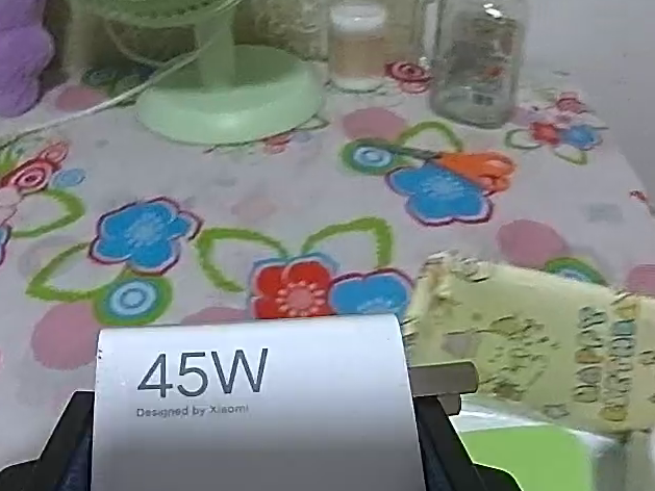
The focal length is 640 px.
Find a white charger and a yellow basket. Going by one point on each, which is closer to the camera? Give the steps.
White charger: at (252, 455), depth ≈ 10.1 cm
Yellow basket: at (625, 336), depth ≈ 24.2 cm
Comparison: 10.1 < 24.2
Closer to the camera: white charger
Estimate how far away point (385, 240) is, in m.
0.425
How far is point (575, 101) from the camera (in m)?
0.569
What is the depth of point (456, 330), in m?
0.273
